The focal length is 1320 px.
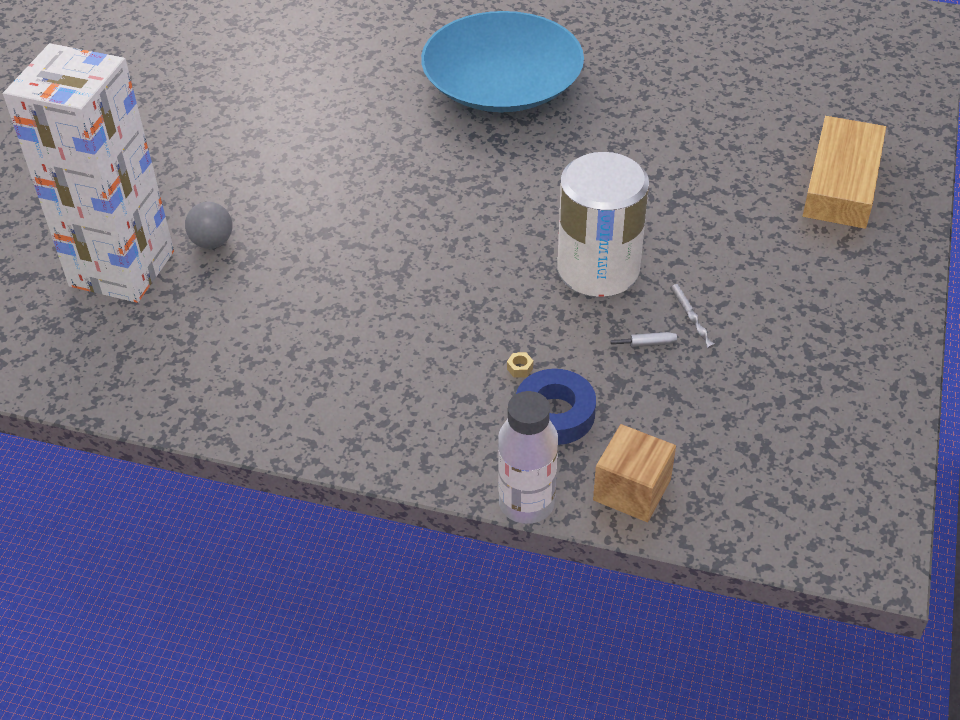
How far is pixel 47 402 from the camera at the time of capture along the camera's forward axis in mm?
1095

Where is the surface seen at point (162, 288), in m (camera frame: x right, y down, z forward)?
(-0.285, -0.064, 1.184)

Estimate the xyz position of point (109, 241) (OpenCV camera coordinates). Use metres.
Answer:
(-0.315, -0.101, 1.121)

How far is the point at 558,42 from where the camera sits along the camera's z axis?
1.391 m

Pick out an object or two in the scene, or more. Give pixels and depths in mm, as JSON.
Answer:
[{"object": "plug", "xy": [648, 339], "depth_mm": 1121}]

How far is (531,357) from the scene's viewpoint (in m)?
1.122

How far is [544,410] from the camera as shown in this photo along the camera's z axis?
0.936 meters

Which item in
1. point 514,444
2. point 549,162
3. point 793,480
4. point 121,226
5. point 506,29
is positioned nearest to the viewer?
point 514,444

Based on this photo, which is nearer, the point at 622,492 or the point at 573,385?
the point at 622,492

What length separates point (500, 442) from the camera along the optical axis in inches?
37.74

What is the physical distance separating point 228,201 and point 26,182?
8.02 inches

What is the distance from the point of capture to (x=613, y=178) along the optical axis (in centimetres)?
110.8

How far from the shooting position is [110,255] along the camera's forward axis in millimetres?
1134

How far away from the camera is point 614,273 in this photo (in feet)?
3.753

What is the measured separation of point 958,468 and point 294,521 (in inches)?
39.46

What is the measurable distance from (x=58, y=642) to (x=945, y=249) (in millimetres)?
1276

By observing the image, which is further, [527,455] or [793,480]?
[793,480]

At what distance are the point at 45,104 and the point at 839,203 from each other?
27.37 inches
